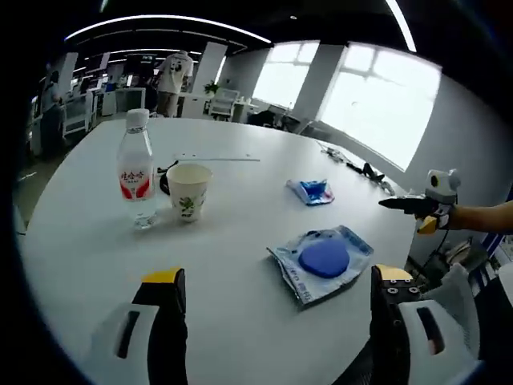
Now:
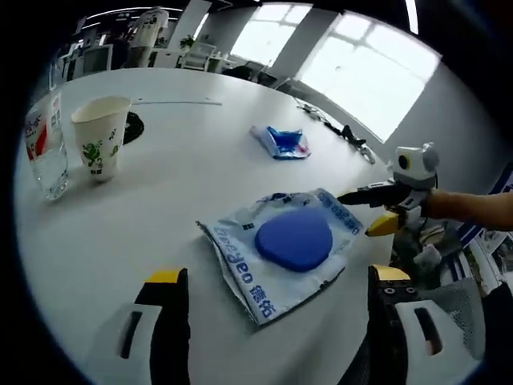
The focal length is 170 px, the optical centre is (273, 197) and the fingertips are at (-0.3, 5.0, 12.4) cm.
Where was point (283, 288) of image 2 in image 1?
[316, 285]
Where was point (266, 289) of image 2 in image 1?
[306, 285]
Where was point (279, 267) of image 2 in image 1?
[313, 275]
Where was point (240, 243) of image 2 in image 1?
[290, 261]
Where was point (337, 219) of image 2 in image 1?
[354, 246]
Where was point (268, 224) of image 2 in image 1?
[306, 250]
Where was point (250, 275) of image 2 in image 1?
[297, 277]
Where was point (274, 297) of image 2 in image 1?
[311, 289]
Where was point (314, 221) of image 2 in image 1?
[336, 248]
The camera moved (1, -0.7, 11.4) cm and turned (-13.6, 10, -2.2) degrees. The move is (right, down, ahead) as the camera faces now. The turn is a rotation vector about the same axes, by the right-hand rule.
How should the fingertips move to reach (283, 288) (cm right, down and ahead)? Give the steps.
In image 1: (316, 285)
Lens distortion: too large to triangulate
Depth by eye: about 14.0 cm
Right of the camera: about 0.9 cm
Down from the camera: about 8.3 cm
Offset = (right, down, depth) - fingertips = (0.9, 8.3, 14.0) - (-0.3, 5.0, 12.4) = (1.2, 3.3, 1.6) cm
Between the fingers? no
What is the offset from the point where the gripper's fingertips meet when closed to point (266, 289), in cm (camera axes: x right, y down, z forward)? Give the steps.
In image 1: (306, 285)
Lens distortion: too large to triangulate
Depth by eye: about 13.2 cm
Right of the camera: about -0.6 cm
Down from the camera: about 7.9 cm
Offset = (right, down, depth) - fingertips = (-0.6, 7.9, 13.2) - (-0.3, 5.0, 12.4) = (-0.3, 2.9, 0.8) cm
Between the fingers? no
